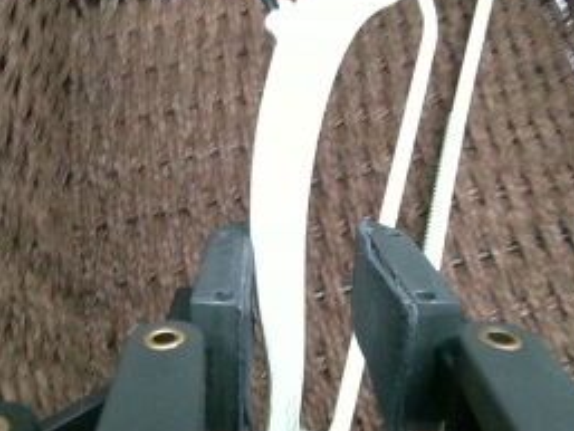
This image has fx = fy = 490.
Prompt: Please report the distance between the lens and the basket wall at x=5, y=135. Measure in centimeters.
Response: 13.2 cm

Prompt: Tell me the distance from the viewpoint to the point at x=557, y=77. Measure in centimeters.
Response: 25.0 cm

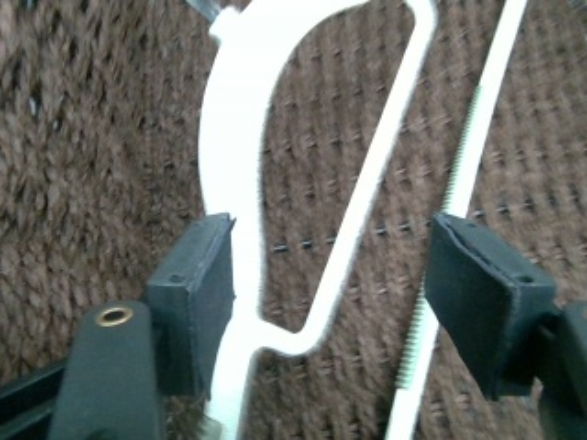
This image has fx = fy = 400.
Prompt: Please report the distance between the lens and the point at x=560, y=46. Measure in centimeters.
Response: 22.3 cm

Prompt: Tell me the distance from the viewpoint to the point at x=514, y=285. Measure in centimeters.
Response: 6.9 cm

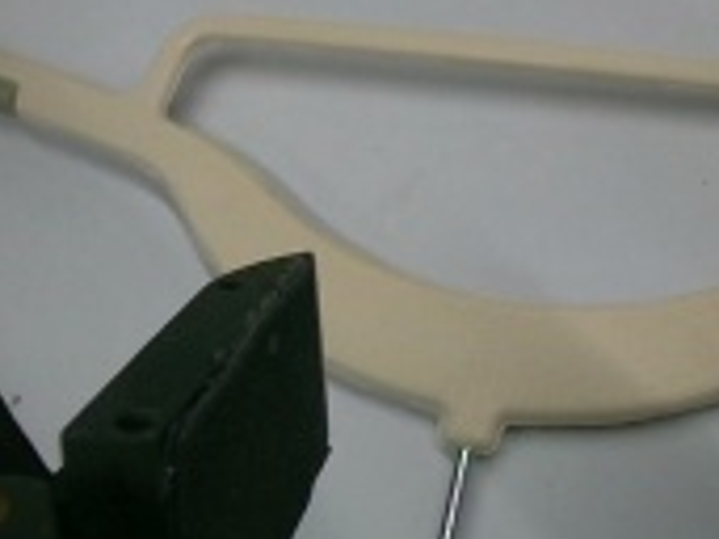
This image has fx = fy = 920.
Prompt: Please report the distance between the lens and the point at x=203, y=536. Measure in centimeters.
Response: 7.0 cm

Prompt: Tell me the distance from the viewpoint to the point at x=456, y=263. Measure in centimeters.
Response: 15.5 cm

